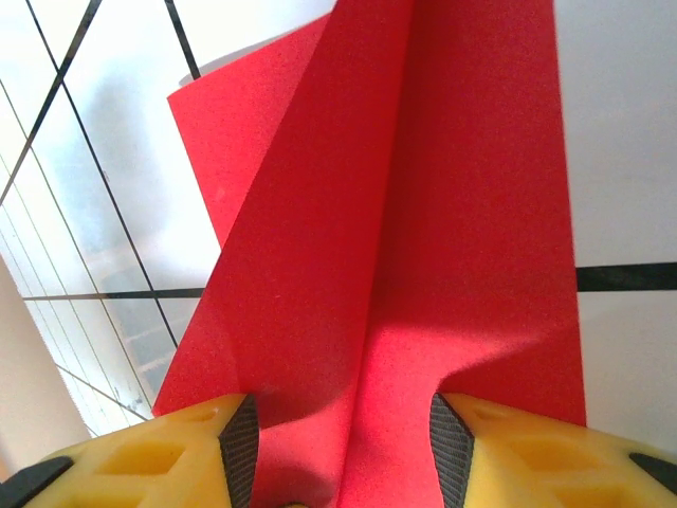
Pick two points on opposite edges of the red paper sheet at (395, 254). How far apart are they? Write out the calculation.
Real size ≈ 6.5 cm
Edges: (222, 254), (572, 254)
Size in the image = 572 - 222 = 350 px
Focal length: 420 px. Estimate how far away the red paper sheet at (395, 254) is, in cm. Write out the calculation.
Distance = focal length * real size / size in the image = 420 * 6.5 / 350 = 7.8 cm
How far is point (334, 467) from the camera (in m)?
0.113
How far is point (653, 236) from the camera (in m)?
0.054
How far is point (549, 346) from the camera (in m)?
0.068
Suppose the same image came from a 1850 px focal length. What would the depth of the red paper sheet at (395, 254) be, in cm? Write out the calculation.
Distance = focal length * real size / size in the image = 1850 * 6.5 / 350 = 34.4 cm
